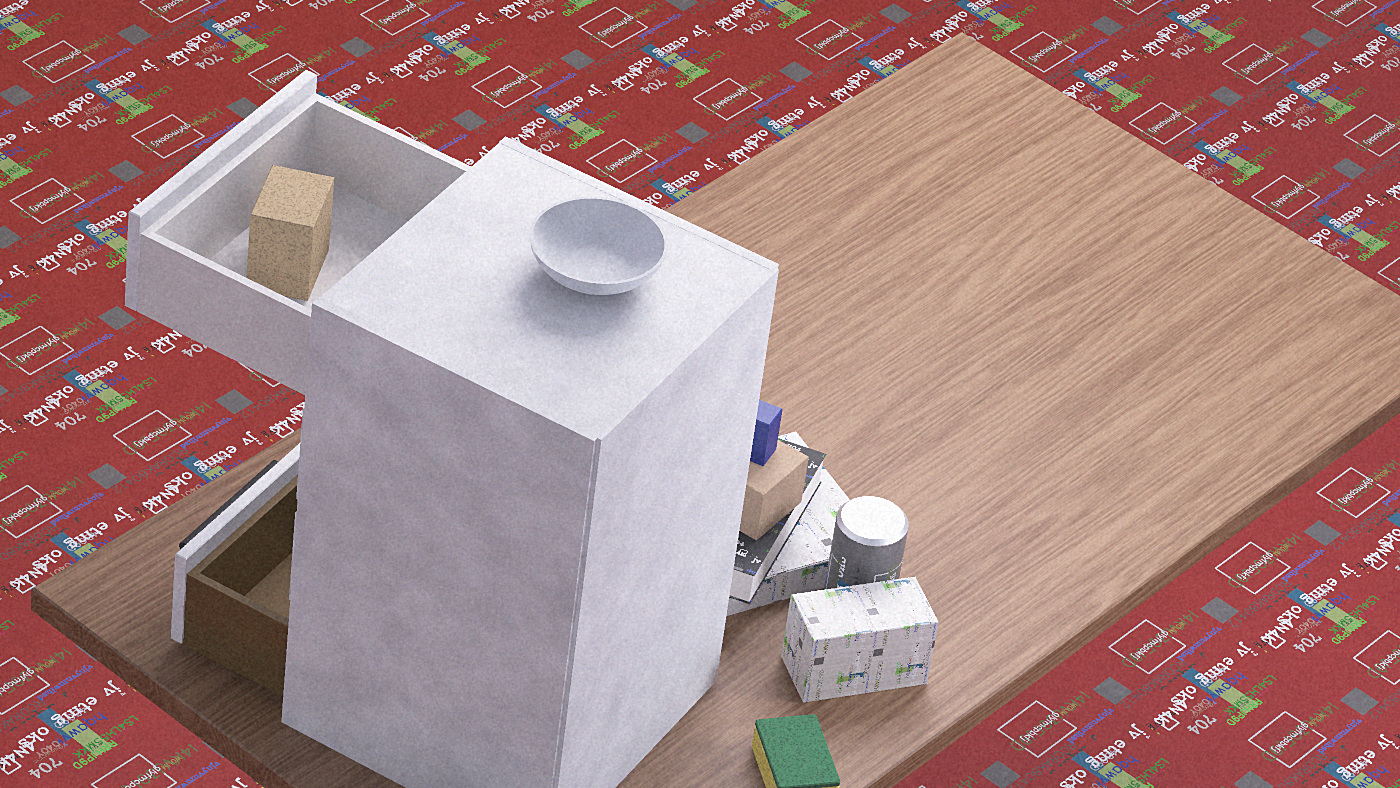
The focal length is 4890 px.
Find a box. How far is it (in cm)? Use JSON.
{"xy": [290, 231], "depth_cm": 413.7}
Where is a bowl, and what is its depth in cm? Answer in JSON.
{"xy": [598, 244], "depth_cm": 409.4}
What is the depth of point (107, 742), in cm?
553.0
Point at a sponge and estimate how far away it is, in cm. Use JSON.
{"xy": [793, 753], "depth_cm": 429.9}
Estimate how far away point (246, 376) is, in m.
6.041
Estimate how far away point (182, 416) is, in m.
5.971
